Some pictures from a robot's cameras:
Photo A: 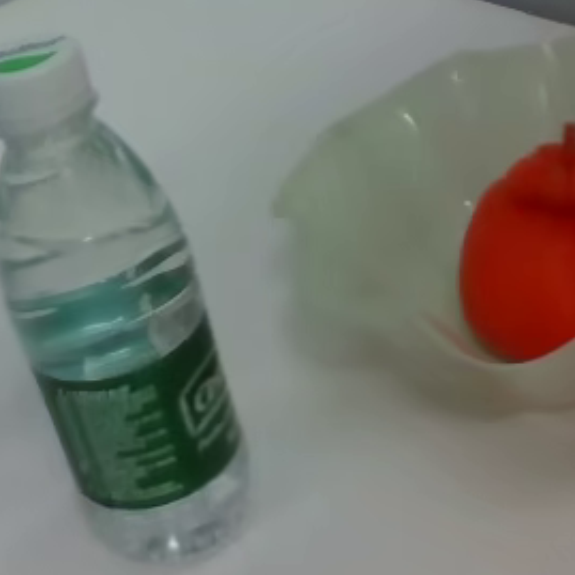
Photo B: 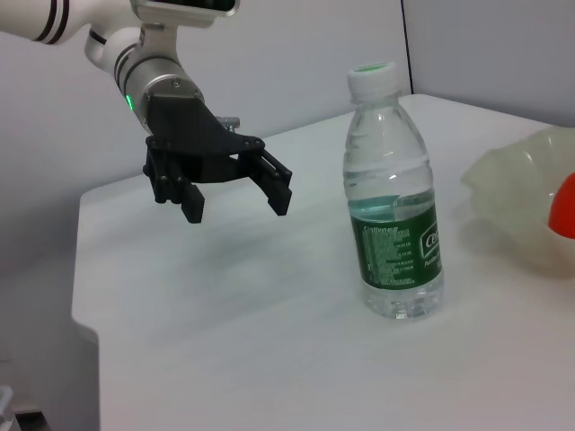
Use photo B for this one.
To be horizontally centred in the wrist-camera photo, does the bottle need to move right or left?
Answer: left
